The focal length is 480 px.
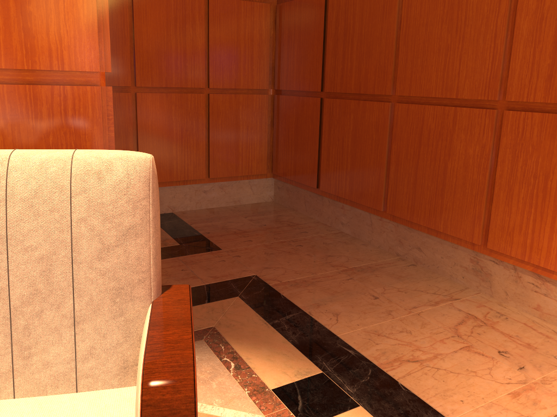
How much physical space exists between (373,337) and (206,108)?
8.74 ft

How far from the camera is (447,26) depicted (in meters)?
2.76

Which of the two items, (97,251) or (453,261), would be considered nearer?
(97,251)

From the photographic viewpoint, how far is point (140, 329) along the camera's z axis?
49.5 inches

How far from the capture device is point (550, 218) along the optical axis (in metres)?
2.34

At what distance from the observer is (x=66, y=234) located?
46.6 inches

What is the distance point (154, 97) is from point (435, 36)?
7.40ft

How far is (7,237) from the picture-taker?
3.80ft

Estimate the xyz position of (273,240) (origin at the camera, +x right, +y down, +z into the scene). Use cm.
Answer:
(-3, 38, 361)

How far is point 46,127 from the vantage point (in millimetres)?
1633

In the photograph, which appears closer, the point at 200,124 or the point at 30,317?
the point at 30,317

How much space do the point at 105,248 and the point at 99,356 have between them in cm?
28

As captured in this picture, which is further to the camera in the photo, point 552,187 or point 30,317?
point 552,187

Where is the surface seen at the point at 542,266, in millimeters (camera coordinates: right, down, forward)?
(1309, 383, 2390)

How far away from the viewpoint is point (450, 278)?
297 centimetres

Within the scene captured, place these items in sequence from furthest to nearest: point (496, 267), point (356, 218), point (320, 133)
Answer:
point (320, 133)
point (356, 218)
point (496, 267)

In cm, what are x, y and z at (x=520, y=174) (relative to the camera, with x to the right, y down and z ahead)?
(123, -8, 245)

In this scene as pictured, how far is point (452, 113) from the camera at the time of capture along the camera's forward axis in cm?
278

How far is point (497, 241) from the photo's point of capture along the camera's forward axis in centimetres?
260

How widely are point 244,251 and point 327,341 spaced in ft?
4.14

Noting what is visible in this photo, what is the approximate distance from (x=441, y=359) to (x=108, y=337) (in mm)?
1470

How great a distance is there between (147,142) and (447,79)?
7.93 ft

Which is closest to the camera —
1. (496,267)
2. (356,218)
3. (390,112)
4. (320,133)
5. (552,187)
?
(552,187)
